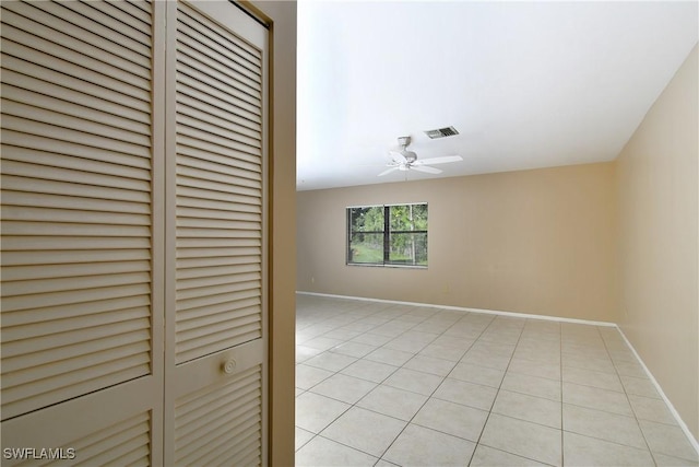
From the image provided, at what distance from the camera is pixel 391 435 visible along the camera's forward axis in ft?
7.04

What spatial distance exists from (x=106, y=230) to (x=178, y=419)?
542 millimetres

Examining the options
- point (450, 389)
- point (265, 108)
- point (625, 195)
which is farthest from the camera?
point (625, 195)

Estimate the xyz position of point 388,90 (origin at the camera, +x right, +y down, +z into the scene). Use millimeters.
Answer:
(312, -1150, 2645)

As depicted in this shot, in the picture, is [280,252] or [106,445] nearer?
[106,445]

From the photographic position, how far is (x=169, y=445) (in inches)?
34.2

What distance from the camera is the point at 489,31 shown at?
74.1 inches

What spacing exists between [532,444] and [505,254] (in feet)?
12.9

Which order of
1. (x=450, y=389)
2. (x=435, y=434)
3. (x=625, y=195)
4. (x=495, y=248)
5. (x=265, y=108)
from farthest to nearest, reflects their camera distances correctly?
1. (x=495, y=248)
2. (x=625, y=195)
3. (x=450, y=389)
4. (x=435, y=434)
5. (x=265, y=108)

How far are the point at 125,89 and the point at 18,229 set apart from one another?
0.38 metres

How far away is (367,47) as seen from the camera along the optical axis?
6.81 feet

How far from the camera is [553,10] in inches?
67.3

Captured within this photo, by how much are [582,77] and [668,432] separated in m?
2.51

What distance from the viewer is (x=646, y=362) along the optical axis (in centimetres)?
319

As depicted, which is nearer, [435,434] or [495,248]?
[435,434]

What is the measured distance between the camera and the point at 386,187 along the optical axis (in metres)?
6.72

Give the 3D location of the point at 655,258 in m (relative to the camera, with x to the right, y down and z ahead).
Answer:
(2.59, 0.21, 2.78)

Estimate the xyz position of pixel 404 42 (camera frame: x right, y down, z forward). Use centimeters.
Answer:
(34, -117, 201)

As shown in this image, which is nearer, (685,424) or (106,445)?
(106,445)

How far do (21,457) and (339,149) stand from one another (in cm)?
406

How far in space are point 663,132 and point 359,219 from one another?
5.13 meters

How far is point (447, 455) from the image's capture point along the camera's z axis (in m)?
1.96

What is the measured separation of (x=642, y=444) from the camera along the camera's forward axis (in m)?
2.08
